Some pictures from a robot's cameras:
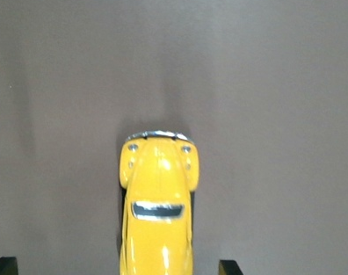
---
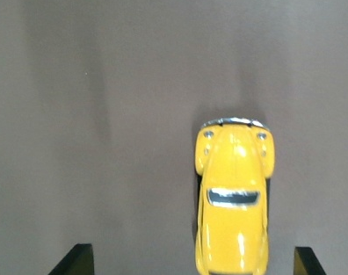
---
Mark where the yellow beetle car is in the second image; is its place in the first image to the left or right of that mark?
Left.
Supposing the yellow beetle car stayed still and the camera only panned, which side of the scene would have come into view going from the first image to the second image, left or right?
Left.
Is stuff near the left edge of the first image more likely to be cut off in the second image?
No.
